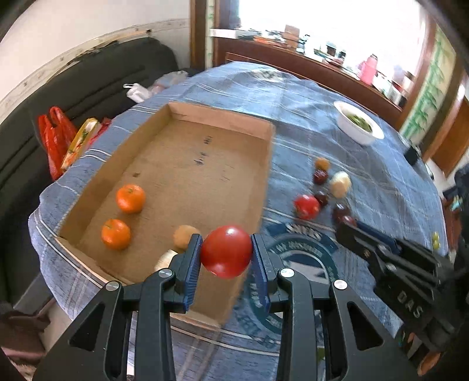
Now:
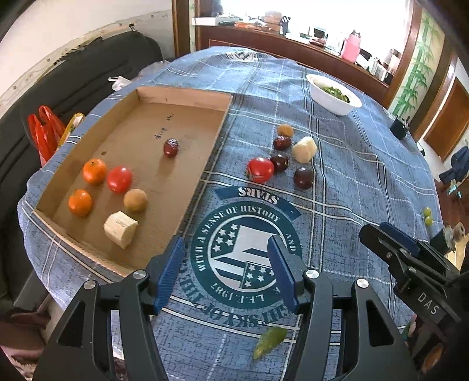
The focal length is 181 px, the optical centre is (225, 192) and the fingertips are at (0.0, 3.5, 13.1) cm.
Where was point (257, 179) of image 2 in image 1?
[304, 216]
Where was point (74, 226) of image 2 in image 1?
[110, 260]
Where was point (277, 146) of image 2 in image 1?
[316, 181]
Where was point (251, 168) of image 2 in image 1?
[299, 206]
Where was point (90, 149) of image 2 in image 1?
[119, 168]
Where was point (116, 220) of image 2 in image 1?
[167, 260]
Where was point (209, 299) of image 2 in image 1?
[265, 331]
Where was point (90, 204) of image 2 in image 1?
[129, 237]
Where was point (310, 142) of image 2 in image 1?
[346, 178]
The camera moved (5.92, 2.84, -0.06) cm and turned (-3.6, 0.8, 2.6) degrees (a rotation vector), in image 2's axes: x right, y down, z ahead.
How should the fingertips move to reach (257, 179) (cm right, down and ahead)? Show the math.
Same point in image 1: (304, 216)
Lens distortion: too large to triangulate
Depth ≈ 21.3 cm
Right of the camera = (x - centre x) · depth / focal length = (257 - 225) · 21.3 / 181 = 3.8 cm
Down from the camera = (y - centre y) · depth / focal length = (179 - 192) · 21.3 / 181 = -1.5 cm
From the fingertips = (right, down, depth) - fingertips = (3.8, -1.5, 21.3) - (0.0, 3.5, 13.1) = (3.8, -5.0, 8.2) cm
Between the fingers? no
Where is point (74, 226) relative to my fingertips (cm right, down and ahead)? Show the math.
Same point in image 1: (110, 260)
Lens distortion: too large to triangulate
Depth ≈ 17.0 cm
Right of the camera ≈ -19.4 cm
Down from the camera ≈ 4.5 cm
From the fingertips = (right, down, depth) - fingertips = (-19.4, 4.5, 17.0) - (0.0, 3.5, 13.1) = (-19.4, 1.0, 3.9) cm
Between the fingers? no
